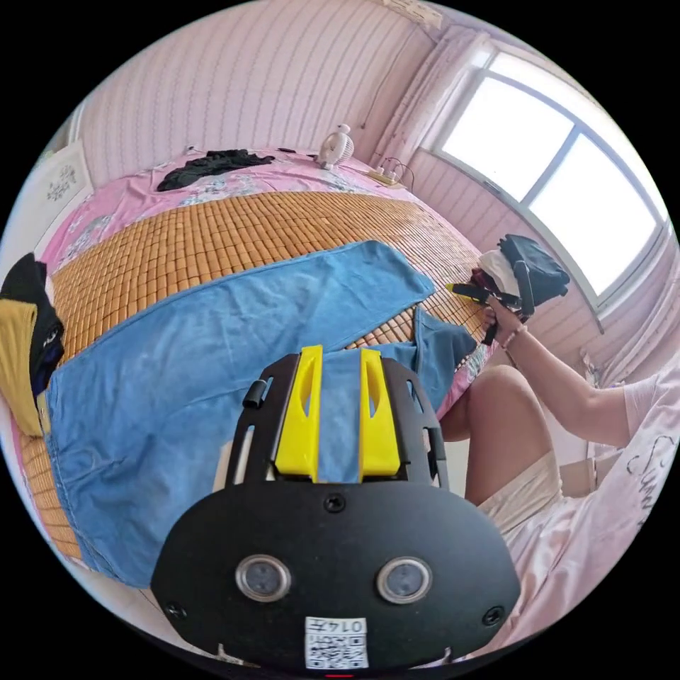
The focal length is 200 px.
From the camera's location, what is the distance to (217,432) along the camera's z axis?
293 mm

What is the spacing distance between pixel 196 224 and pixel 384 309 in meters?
0.747

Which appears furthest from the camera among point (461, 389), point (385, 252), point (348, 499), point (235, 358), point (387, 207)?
point (387, 207)

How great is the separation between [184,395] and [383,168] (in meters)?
2.110

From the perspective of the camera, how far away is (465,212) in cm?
161.8

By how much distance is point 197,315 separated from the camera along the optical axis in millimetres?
386

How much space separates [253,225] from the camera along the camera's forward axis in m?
0.601

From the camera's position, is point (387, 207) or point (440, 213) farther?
point (440, 213)

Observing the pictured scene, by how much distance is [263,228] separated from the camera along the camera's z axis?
23.88 inches

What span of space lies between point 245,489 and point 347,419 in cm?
34.6

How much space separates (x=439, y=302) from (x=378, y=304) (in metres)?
0.286

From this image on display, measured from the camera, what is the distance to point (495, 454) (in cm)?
36.4

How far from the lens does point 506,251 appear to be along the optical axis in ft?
2.269

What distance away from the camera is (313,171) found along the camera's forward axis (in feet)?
3.567

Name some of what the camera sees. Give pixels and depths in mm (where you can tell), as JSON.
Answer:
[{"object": "black garment", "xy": [212, 163]}, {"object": "bamboo mat", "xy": [212, 241], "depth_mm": 513}, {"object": "power strip", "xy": [385, 179], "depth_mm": 1390}, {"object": "blue jeans", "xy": [212, 340], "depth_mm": 371}, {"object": "small fan", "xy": [336, 147]}]

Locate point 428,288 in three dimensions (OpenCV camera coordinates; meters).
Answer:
(0.309, -0.213, 0.685)

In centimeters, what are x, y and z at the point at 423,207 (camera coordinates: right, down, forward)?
(65.2, -114.5, 133.7)

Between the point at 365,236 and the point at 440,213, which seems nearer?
the point at 365,236
